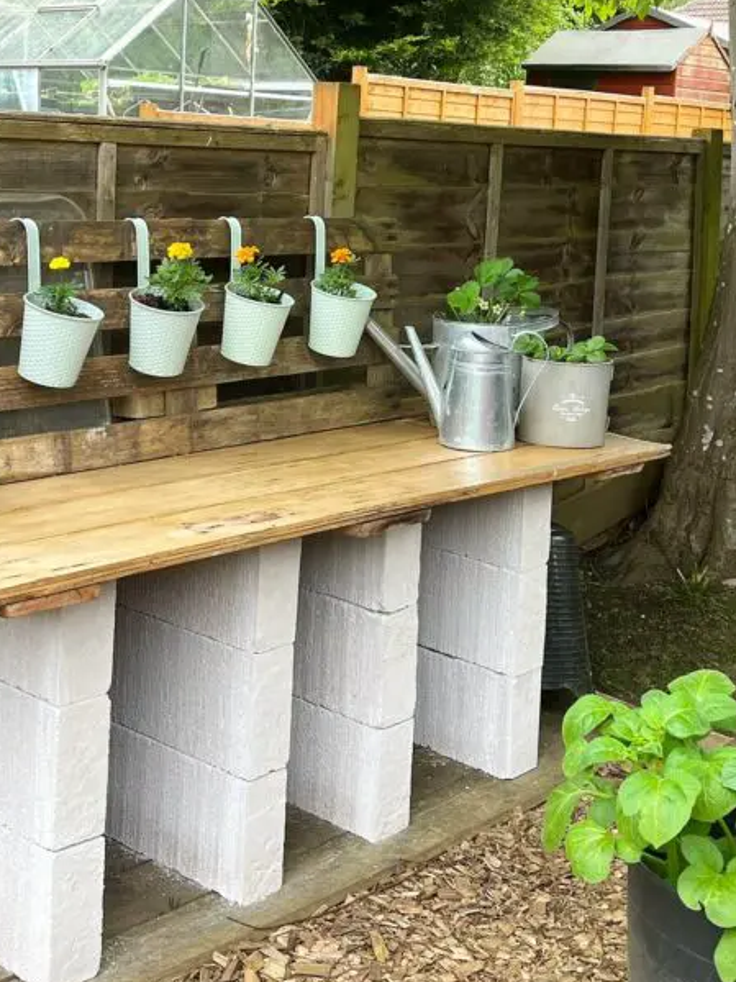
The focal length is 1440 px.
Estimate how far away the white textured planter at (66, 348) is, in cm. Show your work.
Opposite edges: (40, 295), (40, 387)
Actual span ≈ 19.1 cm
Span in pixels = 387 - 295 = 92 px
Distance = focal length × actual span / span in pixels = 1440 × 19.1 / 92 = 299.0 cm
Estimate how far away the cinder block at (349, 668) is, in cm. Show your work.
Opposite edges: (306, 592), (412, 716)
Actual span ≈ 37.5 cm
Span in pixels = √((412 - 306)² + (716 - 592)²) = 163 px
Distance = focal length × actual span / span in pixels = 1440 × 37.5 / 163 = 331.3 cm
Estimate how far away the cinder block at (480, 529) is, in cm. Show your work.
Opposite edges: (425, 528), (551, 528)
Actual span ≈ 31.7 cm
Span in pixels = 551 - 425 = 126 px
Distance = focal length × actual span / span in pixels = 1440 × 31.7 / 126 = 362.3 cm
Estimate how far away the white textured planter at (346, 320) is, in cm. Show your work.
Opposite edges: (354, 284), (354, 355)
Actual span ≈ 17.9 cm
Span in pixels = 355 - 284 = 71 px
Distance = focal length × actual span / span in pixels = 1440 × 17.9 / 71 = 363.0 cm
